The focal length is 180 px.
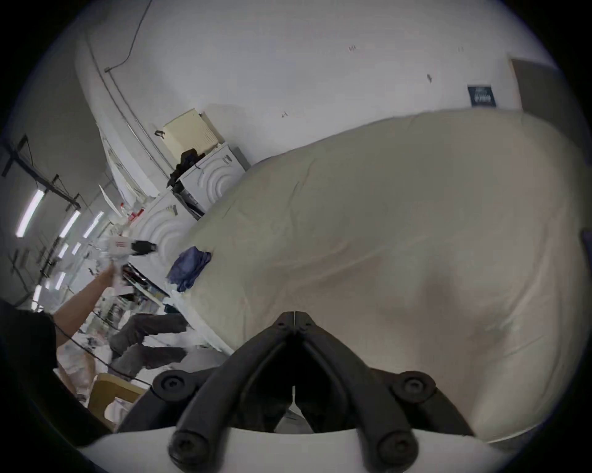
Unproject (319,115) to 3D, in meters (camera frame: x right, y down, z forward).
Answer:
(0.151, -0.794, 0.958)

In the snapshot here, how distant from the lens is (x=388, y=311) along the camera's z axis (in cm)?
18.5

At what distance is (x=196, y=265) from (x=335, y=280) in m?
0.474

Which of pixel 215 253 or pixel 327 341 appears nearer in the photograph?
pixel 327 341

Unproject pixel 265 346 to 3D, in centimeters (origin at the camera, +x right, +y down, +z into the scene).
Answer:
(-1.4, 5.1, 7.1)

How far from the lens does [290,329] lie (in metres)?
0.085

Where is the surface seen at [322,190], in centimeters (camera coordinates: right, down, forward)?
(7.4, -13.0, 47.3)

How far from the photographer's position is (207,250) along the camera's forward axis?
0.617m

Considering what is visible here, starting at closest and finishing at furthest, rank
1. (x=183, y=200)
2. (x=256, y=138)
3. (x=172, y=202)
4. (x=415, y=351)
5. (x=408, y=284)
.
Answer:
1. (x=415, y=351)
2. (x=408, y=284)
3. (x=172, y=202)
4. (x=183, y=200)
5. (x=256, y=138)

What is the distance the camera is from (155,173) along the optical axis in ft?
4.953

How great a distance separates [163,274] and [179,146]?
102.8cm

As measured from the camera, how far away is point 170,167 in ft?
5.335

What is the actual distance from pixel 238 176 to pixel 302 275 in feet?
4.578

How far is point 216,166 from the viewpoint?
1276mm

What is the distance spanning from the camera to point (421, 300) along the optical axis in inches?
6.65

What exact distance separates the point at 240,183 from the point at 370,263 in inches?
43.83

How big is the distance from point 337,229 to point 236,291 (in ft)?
0.834

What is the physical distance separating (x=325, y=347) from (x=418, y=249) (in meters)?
0.222

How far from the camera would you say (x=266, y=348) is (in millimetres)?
69

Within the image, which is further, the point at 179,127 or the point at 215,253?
the point at 179,127

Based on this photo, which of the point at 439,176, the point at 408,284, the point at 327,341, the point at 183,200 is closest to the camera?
the point at 327,341

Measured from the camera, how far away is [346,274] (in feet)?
0.837

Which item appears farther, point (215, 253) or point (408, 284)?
point (215, 253)
